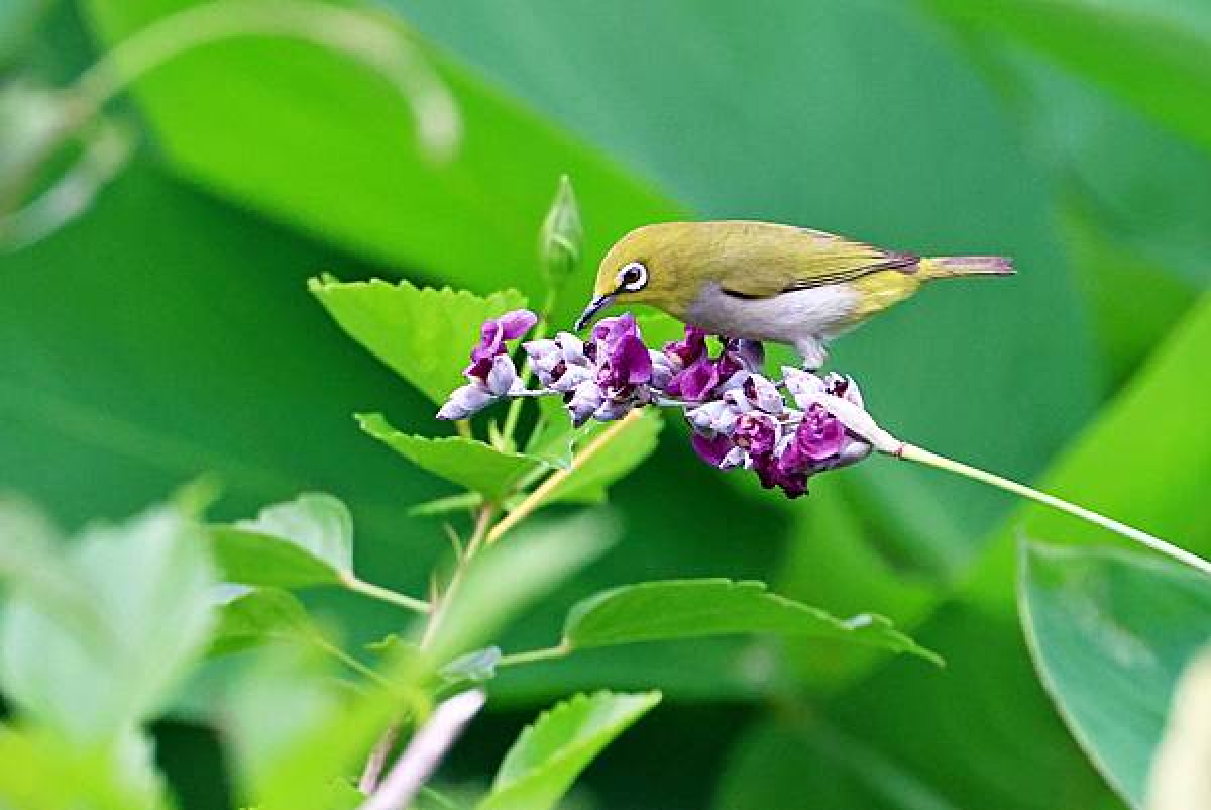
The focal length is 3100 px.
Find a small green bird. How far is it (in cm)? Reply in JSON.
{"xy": [765, 281], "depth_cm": 88.0}
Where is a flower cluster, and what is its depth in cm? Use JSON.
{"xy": [681, 382], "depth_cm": 76.8}
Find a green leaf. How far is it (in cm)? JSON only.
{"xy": [717, 617], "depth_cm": 76.2}
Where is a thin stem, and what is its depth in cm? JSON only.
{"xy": [426, 643], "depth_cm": 70.7}
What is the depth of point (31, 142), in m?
0.913
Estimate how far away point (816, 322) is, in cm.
88.6
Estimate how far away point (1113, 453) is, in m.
1.168
